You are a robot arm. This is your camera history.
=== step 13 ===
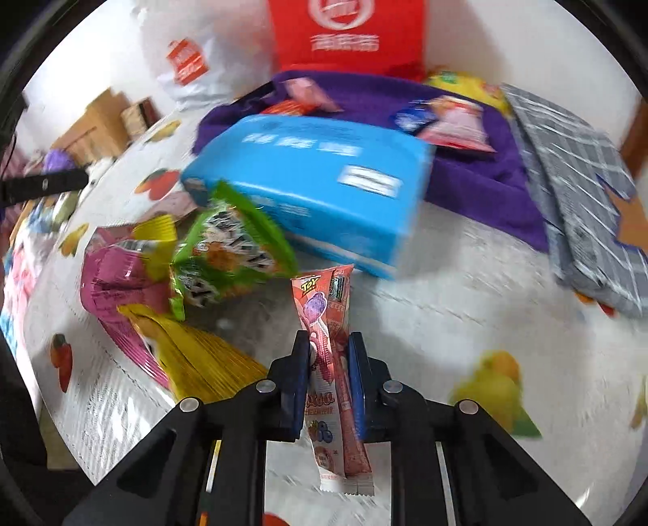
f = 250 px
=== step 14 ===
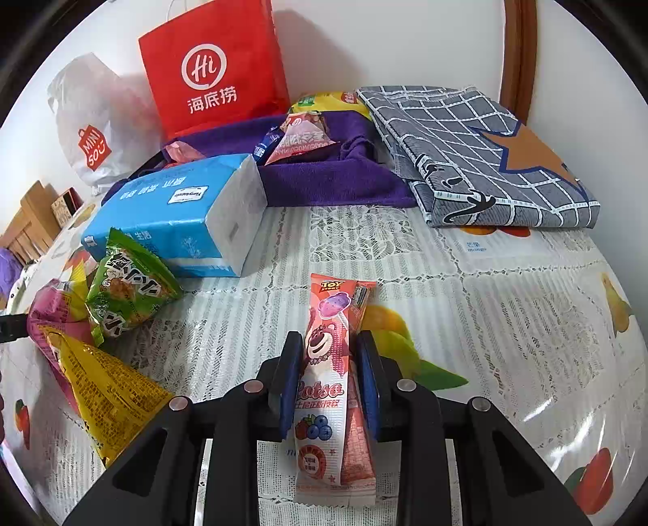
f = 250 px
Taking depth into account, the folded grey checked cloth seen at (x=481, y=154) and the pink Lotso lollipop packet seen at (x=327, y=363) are 290 mm apart.
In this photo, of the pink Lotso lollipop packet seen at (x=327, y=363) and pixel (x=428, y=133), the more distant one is pixel (x=428, y=133).
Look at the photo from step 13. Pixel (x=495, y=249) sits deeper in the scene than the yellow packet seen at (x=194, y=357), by 60 mm.
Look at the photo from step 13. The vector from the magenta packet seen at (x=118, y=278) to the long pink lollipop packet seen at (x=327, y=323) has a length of 117 mm.
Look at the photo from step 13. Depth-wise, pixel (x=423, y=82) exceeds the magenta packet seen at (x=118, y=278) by 158 mm.
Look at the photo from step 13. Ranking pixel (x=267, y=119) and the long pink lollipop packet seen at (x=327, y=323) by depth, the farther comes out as pixel (x=267, y=119).
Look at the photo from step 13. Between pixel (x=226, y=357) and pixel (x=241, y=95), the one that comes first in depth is pixel (x=226, y=357).
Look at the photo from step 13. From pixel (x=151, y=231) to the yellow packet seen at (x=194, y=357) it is 83 mm.
